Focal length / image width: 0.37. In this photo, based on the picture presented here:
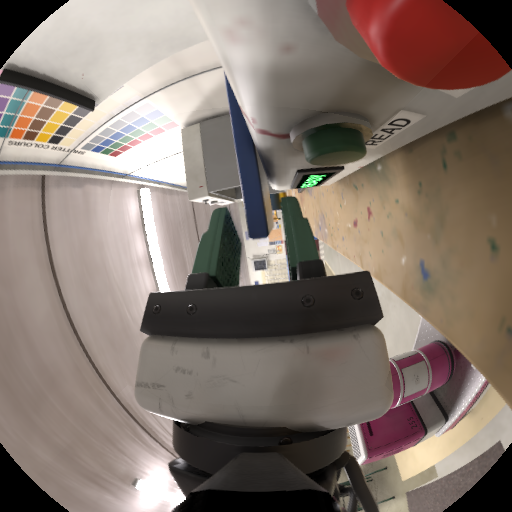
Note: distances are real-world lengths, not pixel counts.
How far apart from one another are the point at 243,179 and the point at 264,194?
0.056 ft

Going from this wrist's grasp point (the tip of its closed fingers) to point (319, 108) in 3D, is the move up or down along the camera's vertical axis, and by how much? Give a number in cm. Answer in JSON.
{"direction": "up", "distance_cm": 2.0}

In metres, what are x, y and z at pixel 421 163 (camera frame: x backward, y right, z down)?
(-0.066, 0.088, -0.049)

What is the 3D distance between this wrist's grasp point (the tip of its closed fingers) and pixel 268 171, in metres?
0.041

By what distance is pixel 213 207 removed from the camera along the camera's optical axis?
12.900 ft

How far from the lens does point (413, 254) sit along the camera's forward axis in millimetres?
91

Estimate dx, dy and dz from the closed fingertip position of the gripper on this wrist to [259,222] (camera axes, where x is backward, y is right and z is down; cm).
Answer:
(2.5, 0.0, 0.4)

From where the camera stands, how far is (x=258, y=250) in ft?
21.871

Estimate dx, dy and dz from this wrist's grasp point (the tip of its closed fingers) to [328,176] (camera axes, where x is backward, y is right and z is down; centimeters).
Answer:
(-1.1, 5.8, -4.3)

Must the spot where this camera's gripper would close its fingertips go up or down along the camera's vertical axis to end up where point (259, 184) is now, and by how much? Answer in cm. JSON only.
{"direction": "up", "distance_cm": 1.7}

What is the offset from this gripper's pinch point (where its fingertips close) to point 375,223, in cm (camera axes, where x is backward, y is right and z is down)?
(-1.1, 10.0, -0.5)

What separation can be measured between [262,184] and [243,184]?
0.040ft

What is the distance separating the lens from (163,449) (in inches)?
42.42

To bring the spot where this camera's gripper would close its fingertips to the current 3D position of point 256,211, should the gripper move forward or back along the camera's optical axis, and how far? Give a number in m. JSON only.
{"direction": "back", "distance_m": 0.026}

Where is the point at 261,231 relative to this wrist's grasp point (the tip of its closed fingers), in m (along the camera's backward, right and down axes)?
(0.024, 0.001, 0.009)

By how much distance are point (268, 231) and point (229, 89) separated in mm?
97

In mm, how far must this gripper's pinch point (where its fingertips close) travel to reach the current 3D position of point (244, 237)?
6539

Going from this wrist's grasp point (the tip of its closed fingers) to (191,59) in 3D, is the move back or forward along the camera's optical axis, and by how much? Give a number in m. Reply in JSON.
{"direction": "forward", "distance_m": 0.248}

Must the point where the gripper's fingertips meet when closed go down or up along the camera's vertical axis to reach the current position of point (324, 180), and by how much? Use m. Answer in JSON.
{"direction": "up", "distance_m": 0.047}

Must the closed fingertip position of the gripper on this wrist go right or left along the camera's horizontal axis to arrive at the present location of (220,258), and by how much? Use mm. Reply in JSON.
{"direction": "left", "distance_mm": 20}
